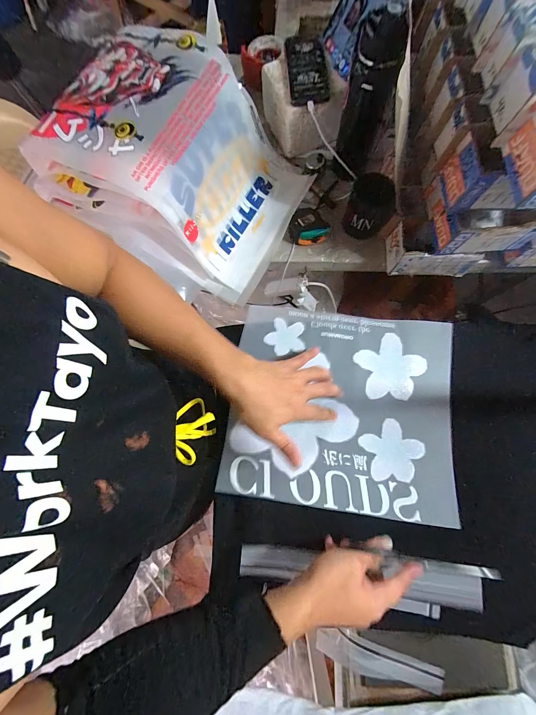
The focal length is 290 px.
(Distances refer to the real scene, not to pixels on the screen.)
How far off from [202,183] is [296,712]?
2.691ft

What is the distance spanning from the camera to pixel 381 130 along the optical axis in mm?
605

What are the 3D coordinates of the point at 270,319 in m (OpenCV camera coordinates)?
(0.006, -0.062, 0.469)

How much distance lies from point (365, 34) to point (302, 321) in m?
0.467

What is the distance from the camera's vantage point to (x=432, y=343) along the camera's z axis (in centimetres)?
44.9

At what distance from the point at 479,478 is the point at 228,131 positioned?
0.728 metres

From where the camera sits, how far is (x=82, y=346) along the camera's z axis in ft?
0.667

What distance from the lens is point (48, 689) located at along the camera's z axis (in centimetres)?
23.0

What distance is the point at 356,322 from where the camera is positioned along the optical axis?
0.459 metres

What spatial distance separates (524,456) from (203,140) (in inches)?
27.71

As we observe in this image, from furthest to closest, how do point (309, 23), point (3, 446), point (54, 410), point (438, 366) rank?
point (309, 23)
point (438, 366)
point (54, 410)
point (3, 446)

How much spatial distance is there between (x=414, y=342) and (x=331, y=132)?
553 millimetres

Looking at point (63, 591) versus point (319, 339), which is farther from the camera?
point (319, 339)

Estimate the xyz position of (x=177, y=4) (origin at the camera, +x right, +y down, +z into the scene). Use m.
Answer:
(-0.513, -2.004, 1.663)

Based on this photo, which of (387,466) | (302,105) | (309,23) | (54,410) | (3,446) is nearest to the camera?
(3,446)

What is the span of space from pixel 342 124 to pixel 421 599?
0.876m

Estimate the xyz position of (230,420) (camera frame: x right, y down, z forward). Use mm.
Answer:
(-54, 92, 422)

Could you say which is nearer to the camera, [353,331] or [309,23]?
[353,331]

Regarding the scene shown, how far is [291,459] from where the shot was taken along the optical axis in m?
0.347

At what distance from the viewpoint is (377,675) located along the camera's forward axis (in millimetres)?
432

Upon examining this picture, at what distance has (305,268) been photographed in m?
0.667

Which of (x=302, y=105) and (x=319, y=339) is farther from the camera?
(x=302, y=105)

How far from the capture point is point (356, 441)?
0.415 meters
